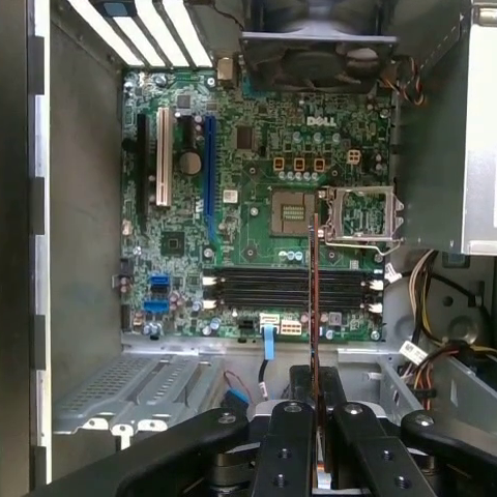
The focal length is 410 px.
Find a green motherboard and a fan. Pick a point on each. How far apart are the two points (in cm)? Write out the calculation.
Green motherboard: pixel (214, 251), depth ~ 37.8 cm
Fan: pixel (307, 46), depth ~ 24.4 cm
Offset across the image ~ 14.5 cm
Depth offset = 37.8 - 24.4 = 13.4 cm
Distance = sqrt(offset across the image**2 + depth offset**2) = sqrt(14.5**2 + 13.4**2) = 19.7 cm
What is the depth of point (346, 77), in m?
0.290
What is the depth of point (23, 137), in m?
0.220
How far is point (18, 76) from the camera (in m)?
0.218
